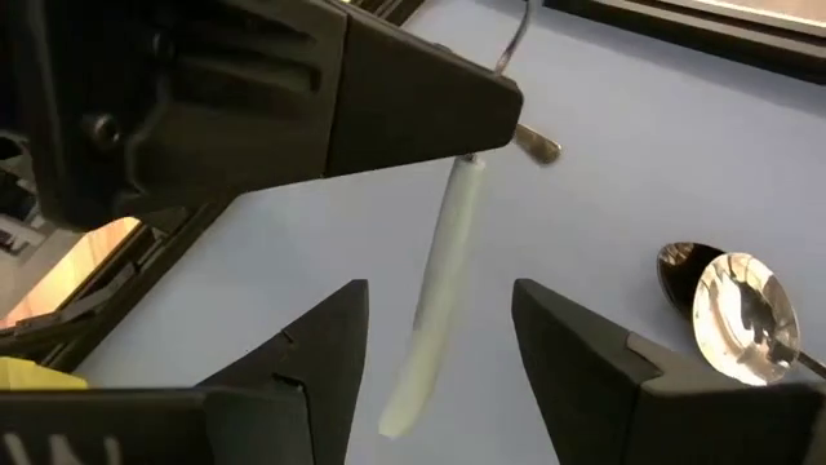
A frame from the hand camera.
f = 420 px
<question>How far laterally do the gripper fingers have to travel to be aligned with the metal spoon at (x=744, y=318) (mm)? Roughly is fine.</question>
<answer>Right by 144 millimetres</answer>
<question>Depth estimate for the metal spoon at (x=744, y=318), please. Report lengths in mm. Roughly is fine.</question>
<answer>194 millimetres</answer>
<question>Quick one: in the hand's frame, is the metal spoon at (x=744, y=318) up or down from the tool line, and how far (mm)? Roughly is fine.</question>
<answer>Down by 50 millimetres</answer>
